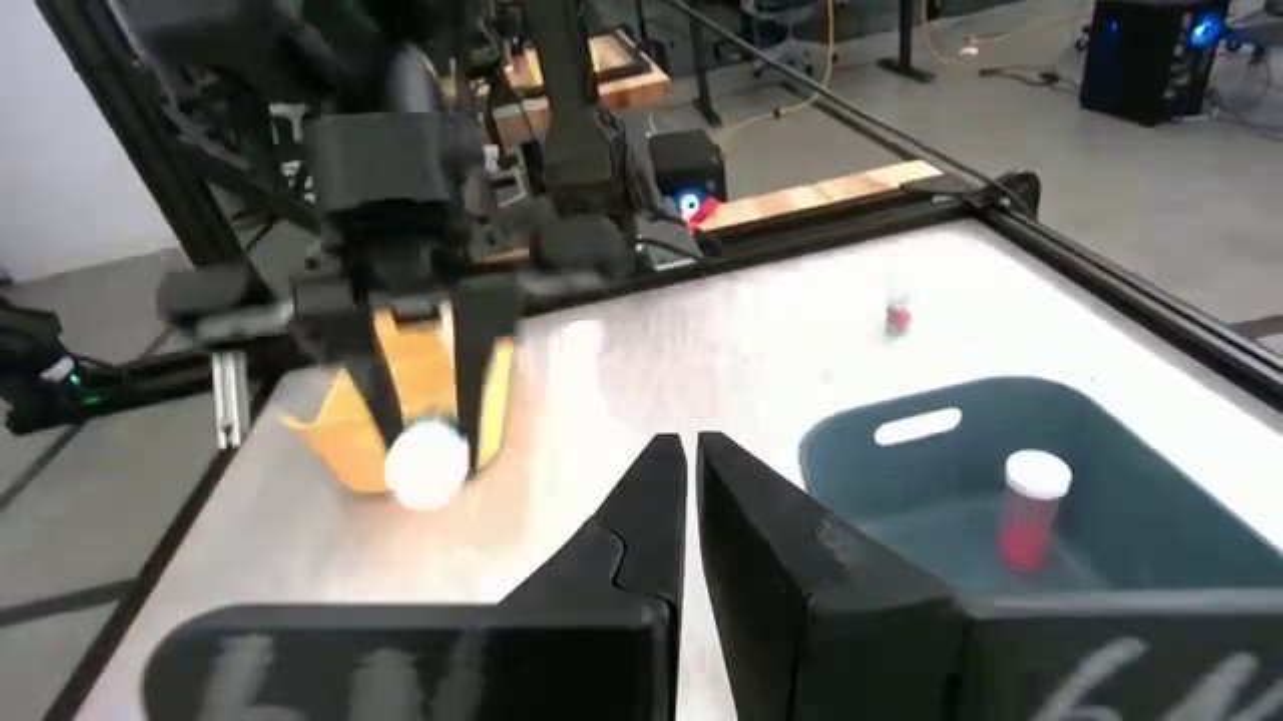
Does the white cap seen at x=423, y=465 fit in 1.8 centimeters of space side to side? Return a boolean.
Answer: False
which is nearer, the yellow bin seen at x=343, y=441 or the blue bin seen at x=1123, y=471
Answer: The blue bin.
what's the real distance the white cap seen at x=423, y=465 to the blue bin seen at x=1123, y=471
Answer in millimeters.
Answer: Around 305 millimeters.
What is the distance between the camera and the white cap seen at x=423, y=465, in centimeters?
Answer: Around 24.4 centimeters.
